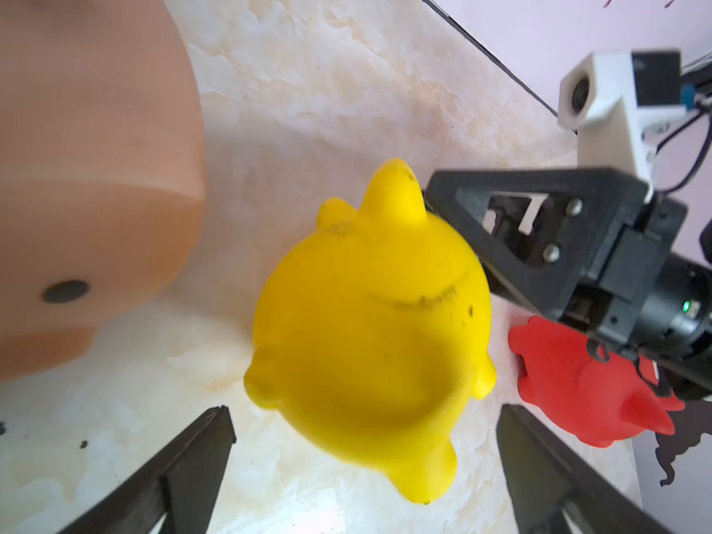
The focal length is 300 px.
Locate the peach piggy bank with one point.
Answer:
[61, 185]

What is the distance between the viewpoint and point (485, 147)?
1.145 ft

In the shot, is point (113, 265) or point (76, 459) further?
point (76, 459)

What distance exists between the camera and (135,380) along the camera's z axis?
13.3cm

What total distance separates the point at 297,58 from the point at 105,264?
0.639 feet

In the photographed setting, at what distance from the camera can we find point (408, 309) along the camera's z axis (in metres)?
0.09

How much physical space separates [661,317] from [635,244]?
0.156 ft

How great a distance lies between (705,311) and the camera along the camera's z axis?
14.0 cm

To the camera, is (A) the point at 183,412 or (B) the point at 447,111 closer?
(A) the point at 183,412

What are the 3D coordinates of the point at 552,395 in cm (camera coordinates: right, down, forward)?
(18.1, 11.0, 27.5)

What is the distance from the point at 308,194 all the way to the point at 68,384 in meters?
0.14

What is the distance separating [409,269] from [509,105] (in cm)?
42.3

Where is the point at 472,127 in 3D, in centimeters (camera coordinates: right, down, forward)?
(13.5, -15.1, 33.8)

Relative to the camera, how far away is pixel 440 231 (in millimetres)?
114

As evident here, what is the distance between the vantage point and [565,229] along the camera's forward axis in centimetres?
12.9

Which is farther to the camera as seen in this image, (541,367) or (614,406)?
(541,367)

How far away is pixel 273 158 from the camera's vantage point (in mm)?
186

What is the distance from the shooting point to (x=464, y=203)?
0.474 feet

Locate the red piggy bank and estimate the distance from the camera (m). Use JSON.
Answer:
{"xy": [580, 393], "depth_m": 0.255}
